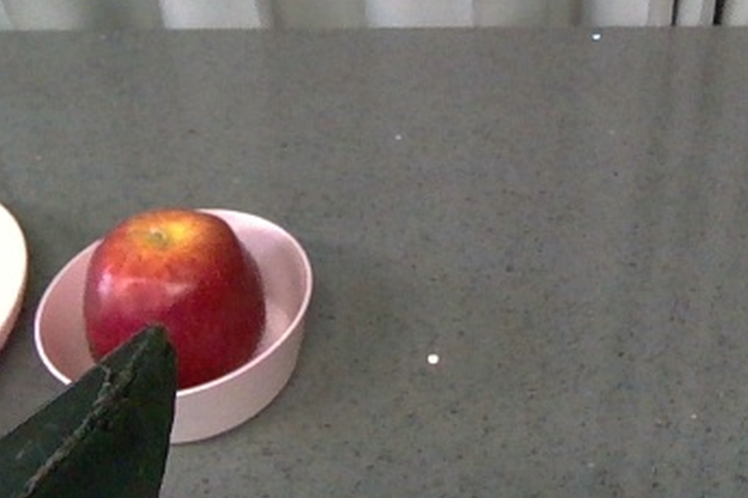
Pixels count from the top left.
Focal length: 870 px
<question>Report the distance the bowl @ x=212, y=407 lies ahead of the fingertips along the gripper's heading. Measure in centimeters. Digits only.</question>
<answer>18.5</answer>
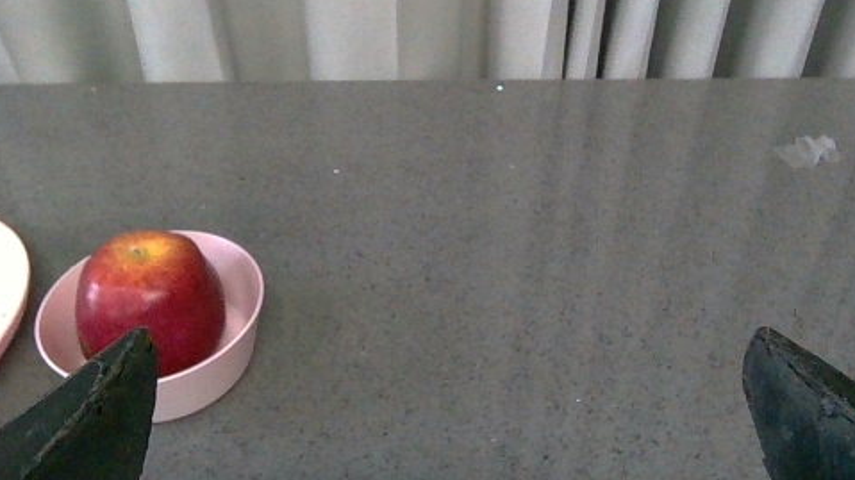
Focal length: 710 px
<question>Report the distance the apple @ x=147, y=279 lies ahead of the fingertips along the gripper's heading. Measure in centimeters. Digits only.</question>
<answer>21.1</answer>
